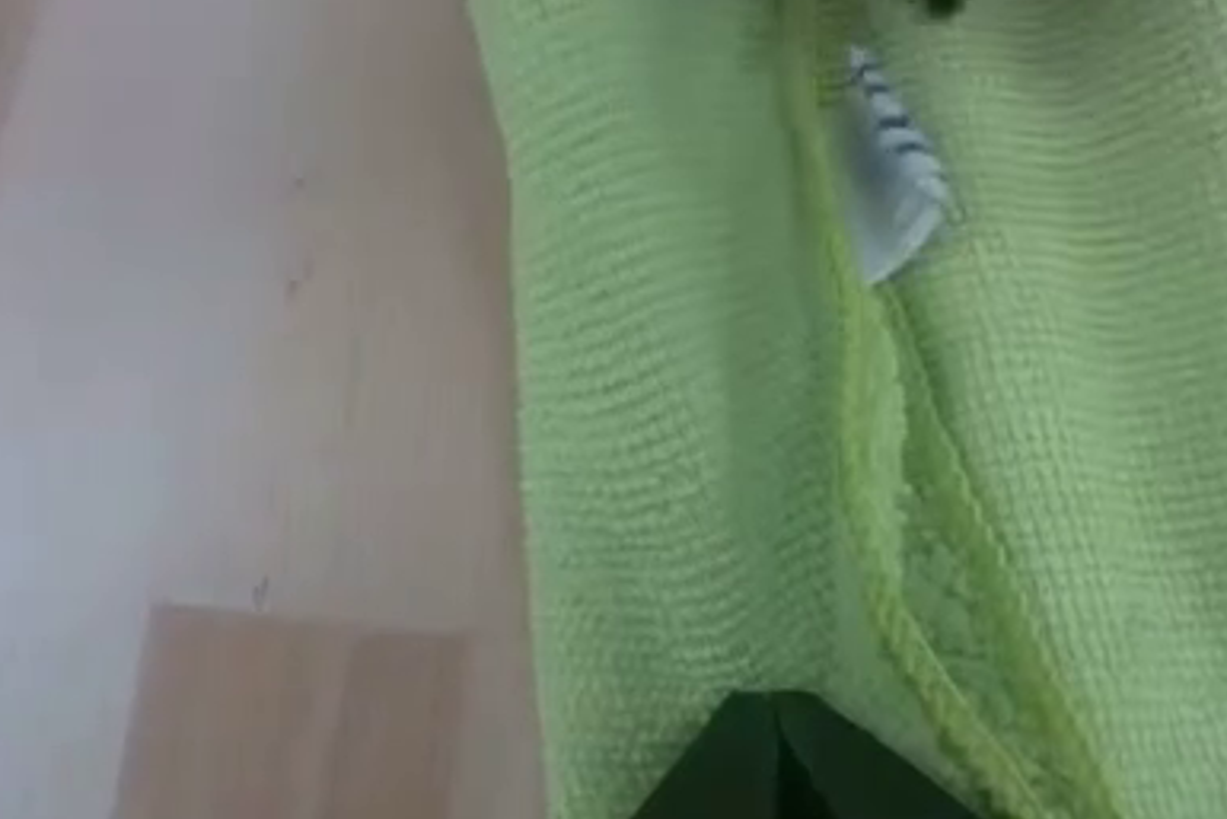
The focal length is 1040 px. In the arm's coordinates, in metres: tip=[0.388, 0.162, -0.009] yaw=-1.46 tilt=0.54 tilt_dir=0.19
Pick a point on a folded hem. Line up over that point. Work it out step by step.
Folded hem: pixel (932, 693)
Where the gripper would land: (765, 732)
Error right in the image ≈ 0.017 m
Error up in the image ≈ 0.004 m
Image right, in the arm's axes = (cos(yaw), sin(yaw)) = (cos(-1.46), sin(-1.46)) = (0.111, -0.994)
Image up, in the arm's axes = (-sin(yaw), cos(yaw)) = (0.994, 0.111)
Move = error right · image right + error up · image up = 0.017 · (0.111, -0.994) + 0.004 · (0.994, 0.111) = (0.006, -0.016) m
New position = tip + move = (0.388, 0.162) + (0.006, -0.016) = (0.394, 0.146) m
Length of the move = √(0.006² + (-0.016)²) = 0.017 m
Lined up to begin with (within 0.02 m)? 0.017 < 0.02, so yes
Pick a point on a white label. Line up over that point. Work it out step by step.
White label: pixel (887, 167)
Where the gripper would land: (765, 732)
Error right in the image ≈ 0.014 m
Error up in the image ≈ 0.061 m
Image right, in the arm's axes = (cos(yaw), sin(yaw)) = (cos(-1.46), sin(-1.46)) = (0.111, -0.994)
Image up, in the arm's axes = (-sin(yaw), cos(yaw)) = (0.994, 0.111)
Move = error right · image right + error up · image up = 0.014 · (0.111, -0.994) + 0.061 · (0.994, 0.111) = (0.062, -0.007) m
New position = tip + move = (0.388, 0.162) + (0.062, -0.007) = (0.450, 0.155) m
Length of the move = √(0.062² + (-0.007)²) = 0.062 m
Lined up to begin with (within 0.02 m)? 0.062 ≥ 0.02, so no
